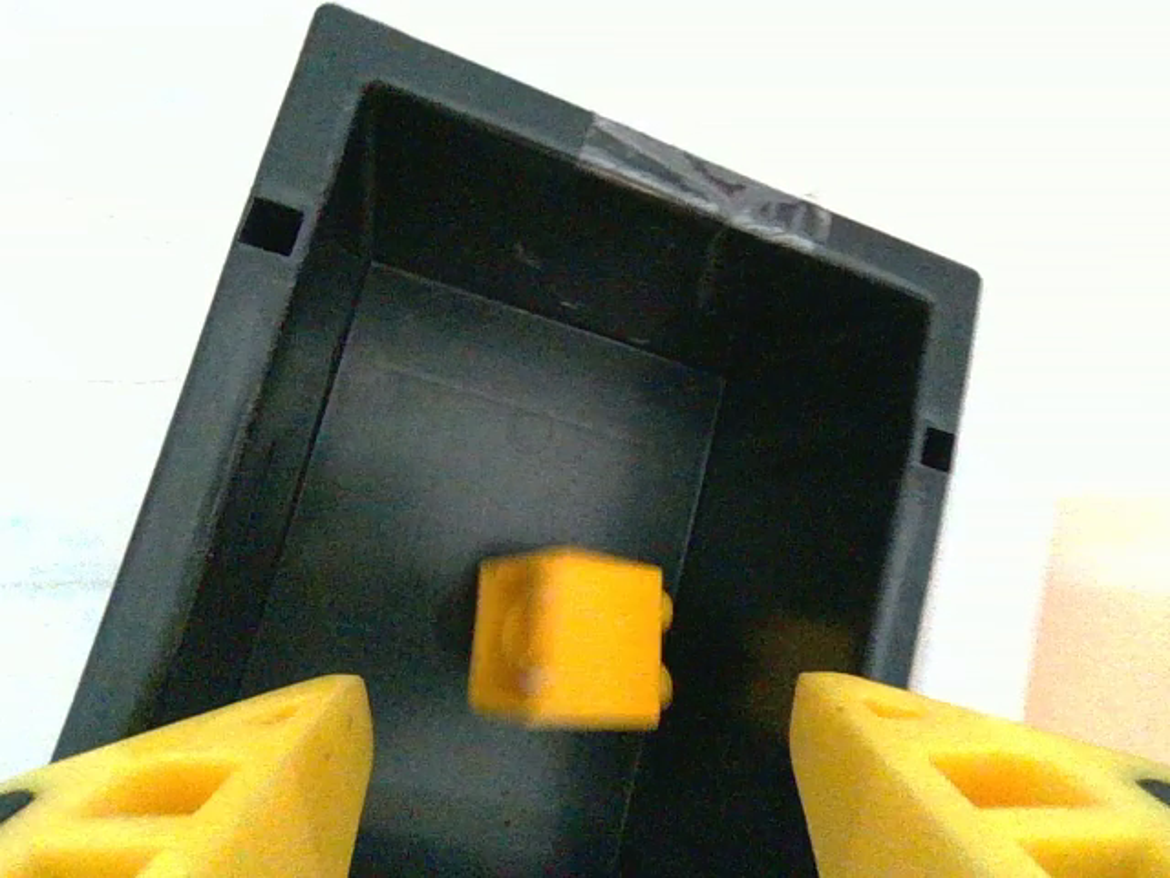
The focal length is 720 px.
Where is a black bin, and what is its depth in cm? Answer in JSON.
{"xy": [509, 324], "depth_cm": 18.4}
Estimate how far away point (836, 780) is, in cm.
7.9
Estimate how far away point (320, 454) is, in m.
0.169
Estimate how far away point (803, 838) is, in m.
0.120
